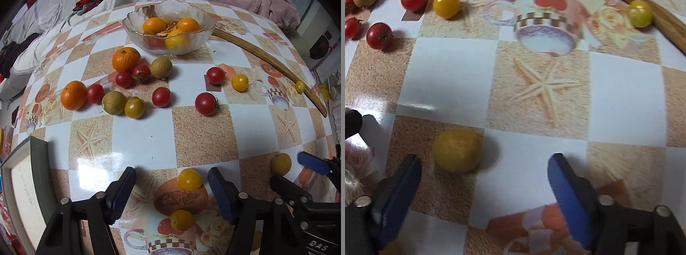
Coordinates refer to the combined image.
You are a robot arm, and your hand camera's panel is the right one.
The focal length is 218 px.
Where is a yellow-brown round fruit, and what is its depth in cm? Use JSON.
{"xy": [456, 149], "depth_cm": 11.5}
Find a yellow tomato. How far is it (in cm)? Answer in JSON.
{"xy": [640, 14], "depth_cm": 12.3}
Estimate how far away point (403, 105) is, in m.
0.149
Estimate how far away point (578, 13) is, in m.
0.148
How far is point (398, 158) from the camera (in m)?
0.139
